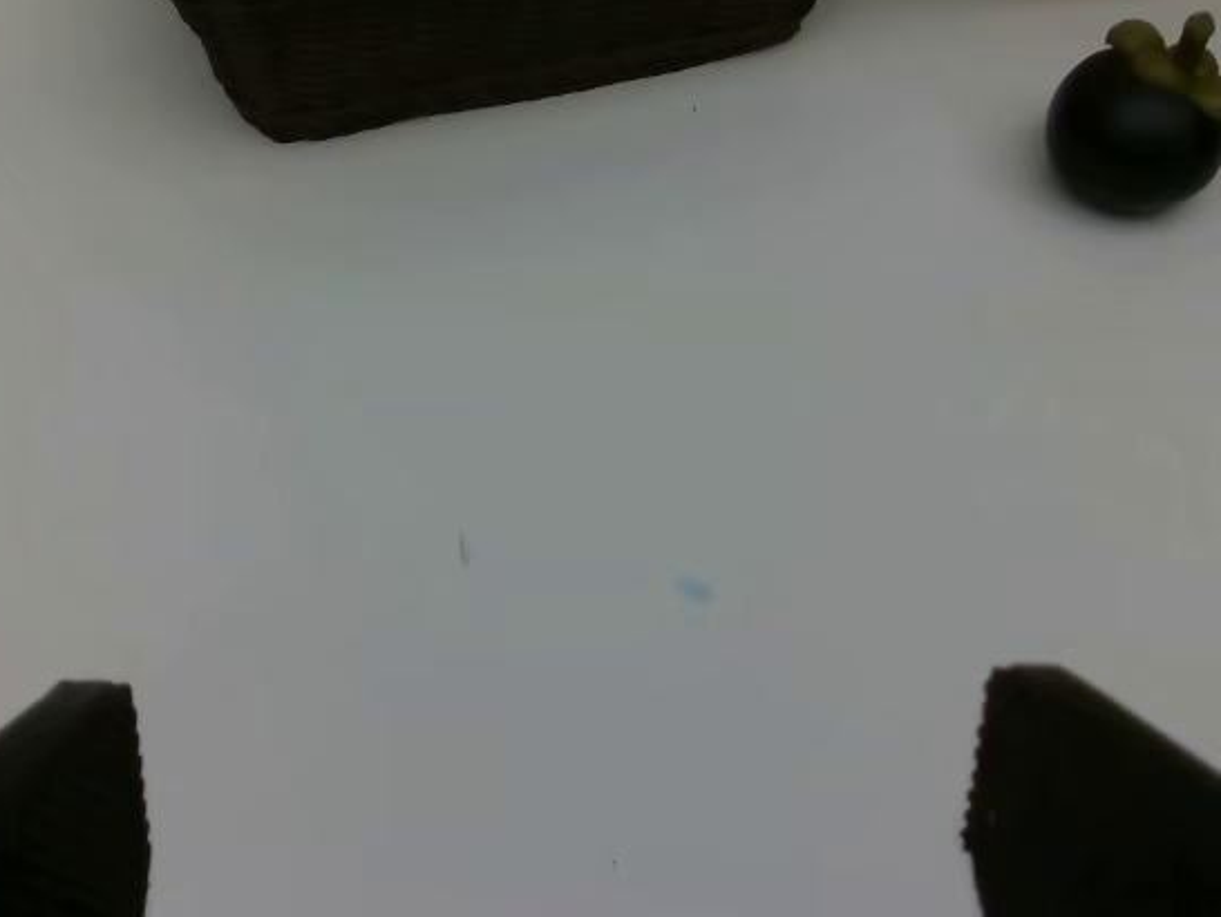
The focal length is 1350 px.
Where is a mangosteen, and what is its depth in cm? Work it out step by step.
Location: (1132, 121)
Edges: (1132, 21), (1132, 215)
Size in the image = 215 − 21 = 194 px
Actual size ≈ 6.8 cm
Distance from the camera = focal length × actual size ÷ size in the image = 1350 × 6.8 ÷ 194 = 47.3 cm
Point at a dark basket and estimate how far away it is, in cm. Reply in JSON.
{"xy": [506, 1], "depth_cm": 48.2}
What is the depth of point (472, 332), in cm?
46.9
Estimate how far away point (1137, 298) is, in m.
0.482
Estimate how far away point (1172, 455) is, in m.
0.441
